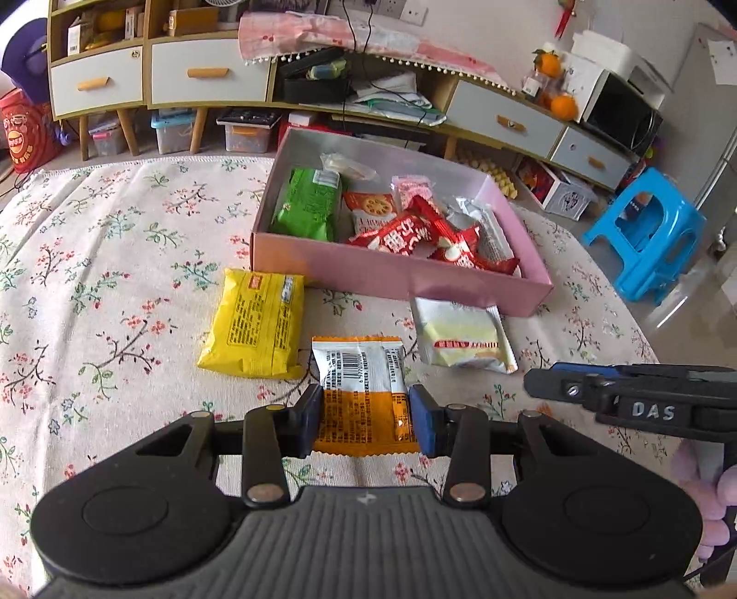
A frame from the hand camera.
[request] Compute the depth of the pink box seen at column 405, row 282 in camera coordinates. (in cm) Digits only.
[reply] 25.6
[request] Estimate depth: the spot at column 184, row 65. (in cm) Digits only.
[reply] 67.0
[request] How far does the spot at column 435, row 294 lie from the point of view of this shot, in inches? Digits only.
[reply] 10.5
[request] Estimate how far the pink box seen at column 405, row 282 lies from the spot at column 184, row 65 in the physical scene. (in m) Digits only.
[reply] 0.953
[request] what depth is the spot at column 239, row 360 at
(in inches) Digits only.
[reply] 7.4
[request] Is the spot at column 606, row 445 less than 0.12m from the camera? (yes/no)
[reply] No.
